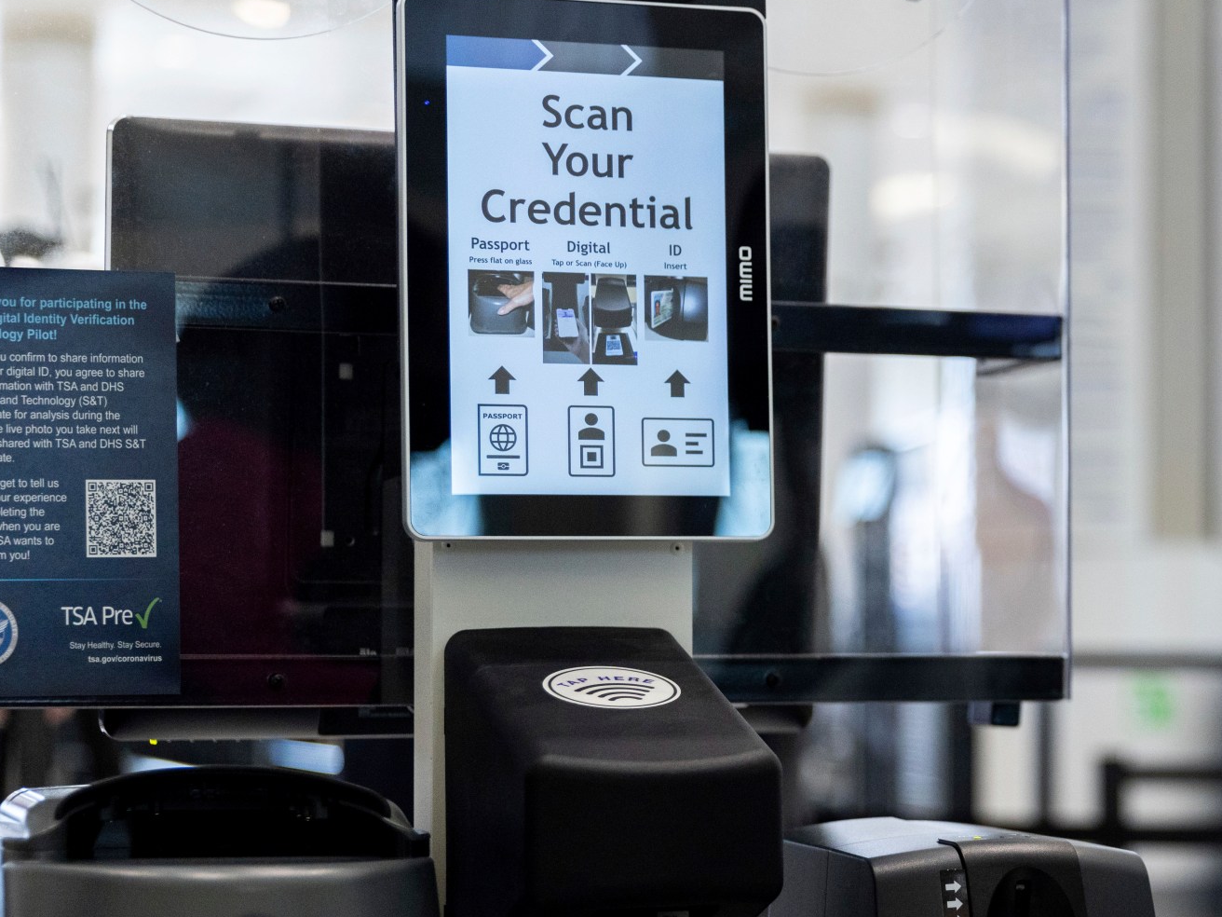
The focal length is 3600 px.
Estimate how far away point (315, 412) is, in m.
1.85
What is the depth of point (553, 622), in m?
1.77
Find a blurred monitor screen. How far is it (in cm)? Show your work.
Pixel: (277, 401)
Endpoints: (243, 129), (315, 702)
Size in the image = sqrt((315 - 243)^2 + (702 - 129)^2) = 578 px
Real size ≈ 29.5 cm
Distance = focal length * real size / size in the image = 3600 * 29.5 / 578 = 183.7 cm
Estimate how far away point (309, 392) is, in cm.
184.5
